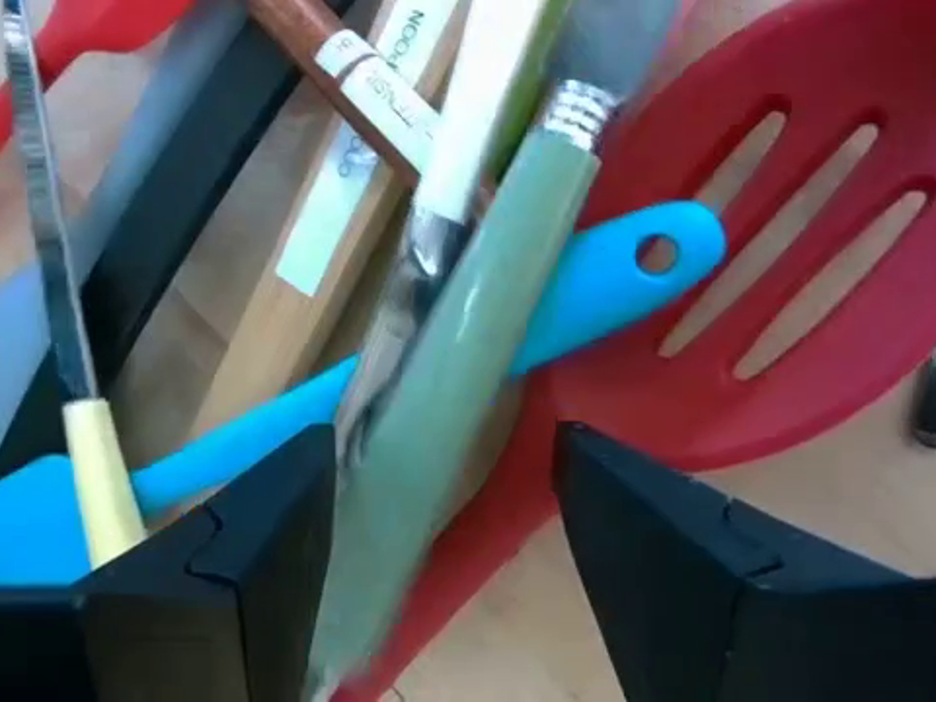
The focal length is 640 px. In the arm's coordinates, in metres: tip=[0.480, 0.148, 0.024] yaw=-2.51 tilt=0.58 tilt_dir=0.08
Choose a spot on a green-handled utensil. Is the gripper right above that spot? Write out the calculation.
Green-handled utensil: pixel (451, 371)
Where the gripper would land: (460, 457)
Gap right in the picture ≈ 0.001 m
Gap up in the picture ≈ 0.015 m
Picture right, in the arm's axes = (cos(yaw), sin(yaw)) = (cos(-2.51), sin(-2.51)) = (-0.807, -0.590)
Picture up, in the arm's axes = (-sin(yaw), cos(yaw)) = (0.590, -0.807)
Move = gap right × picture right + gap up × picture up = 0.001 × (-0.807, -0.590) + 0.015 × (0.590, -0.807) = (0.008, -0.013) m
Goal = tip + move = (0.480, 0.148) + (0.008, -0.013) = (0.488, 0.135) m
Length of the move = √(0.008² + (-0.013)²) = 0.015 m
Lined up (within 0.02 m)? 0.015 < 0.02, so yes
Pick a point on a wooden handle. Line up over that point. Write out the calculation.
Wooden handle: pixel (346, 203)
Where the gripper would land: (460, 457)
Gap right in the picture ≈ -0.029 m
Gap up in the picture ≈ 0.046 m
Picture right, in the arm's axes = (cos(yaw), sin(yaw)) = (cos(-2.51), sin(-2.51)) = (-0.807, -0.590)
Picture up, in the arm's axes = (-sin(yaw), cos(yaw)) = (0.590, -0.807)
Move = gap right × picture right + gap up × picture up = -0.029 × (-0.807, -0.590) + 0.046 × (0.590, -0.807) = (0.051, -0.020) m
Goal = tip + move = (0.480, 0.148) + (0.051, -0.020) = (0.531, 0.128) m
Length of the move = √(0.051² + (-0.020)²) = 0.055 m
Lined up already (within 0.02 m)? 0.055 ≥ 0.02, so no
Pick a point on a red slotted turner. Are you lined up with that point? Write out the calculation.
Red slotted turner: pixel (831, 234)
Where the gripper would land: (460, 457)
Gap right in the picture ≈ 0.053 m
Gap up in the picture ≈ 0.037 m
Picture right, in the arm's axes = (cos(yaw), sin(yaw)) = (cos(-2.51), sin(-2.51)) = (-0.807, -0.590)
Picture up, in the arm's axes = (-sin(yaw), cos(yaw)) = (0.590, -0.807)
Move = gap right × picture right + gap up × picture up = 0.053 × (-0.807, -0.590) + 0.037 × (0.590, -0.807) = (-0.021, -0.061) m
Goal = tip + move = (0.480, 0.148) + (-0.021, -0.061) = (0.459, 0.087) m
Length of the move = √((-0.021)² + (-0.061)²) = 0.065 m
Lined up (within 0.02 m)? 0.065 ≥ 0.02, so no
